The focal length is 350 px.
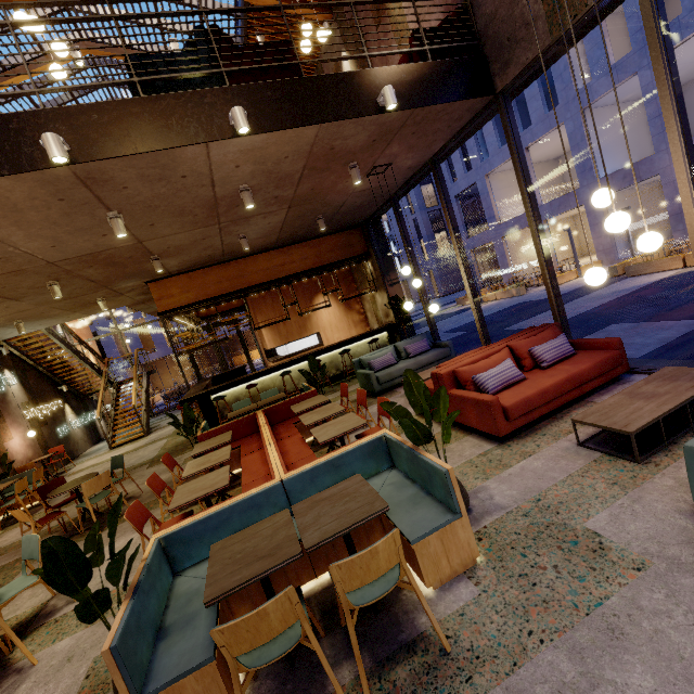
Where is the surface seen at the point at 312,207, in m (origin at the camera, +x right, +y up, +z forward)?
(-0.79, 3.22, 8.01)

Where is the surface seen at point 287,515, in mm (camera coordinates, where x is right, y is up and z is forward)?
(-470, -1342, 2762)

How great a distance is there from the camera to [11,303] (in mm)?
7656

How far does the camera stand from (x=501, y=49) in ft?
16.8

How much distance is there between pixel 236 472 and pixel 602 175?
2530 cm

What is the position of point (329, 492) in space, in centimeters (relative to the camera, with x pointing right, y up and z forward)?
(-15, -122, 290)

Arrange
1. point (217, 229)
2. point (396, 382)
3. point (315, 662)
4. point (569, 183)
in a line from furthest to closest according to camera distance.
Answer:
point (569, 183)
point (396, 382)
point (217, 229)
point (315, 662)

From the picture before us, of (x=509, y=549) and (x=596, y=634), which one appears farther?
(x=509, y=549)

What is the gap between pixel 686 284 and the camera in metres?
10.5

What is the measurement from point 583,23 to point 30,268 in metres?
9.08

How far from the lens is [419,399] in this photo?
11.1ft

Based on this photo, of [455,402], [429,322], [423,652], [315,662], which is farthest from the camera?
[429,322]

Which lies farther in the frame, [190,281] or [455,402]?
[190,281]

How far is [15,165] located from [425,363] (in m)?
7.54

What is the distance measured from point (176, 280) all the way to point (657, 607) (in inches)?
427

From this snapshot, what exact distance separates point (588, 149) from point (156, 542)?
1046 inches

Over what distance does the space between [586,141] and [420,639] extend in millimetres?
26112

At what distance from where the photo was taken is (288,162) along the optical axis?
17.7 feet

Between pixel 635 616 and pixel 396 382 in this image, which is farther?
pixel 396 382

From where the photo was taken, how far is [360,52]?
830cm

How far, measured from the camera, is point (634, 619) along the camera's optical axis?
1970 mm

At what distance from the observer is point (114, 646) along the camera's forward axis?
6.43 feet

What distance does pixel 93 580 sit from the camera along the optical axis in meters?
4.26
